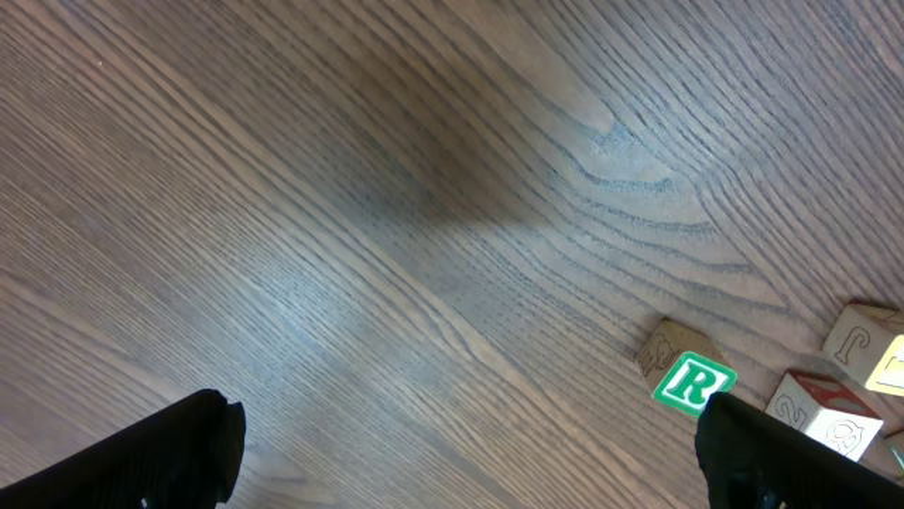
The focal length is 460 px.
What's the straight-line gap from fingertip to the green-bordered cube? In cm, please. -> Around 16.1 cm, I'd say.
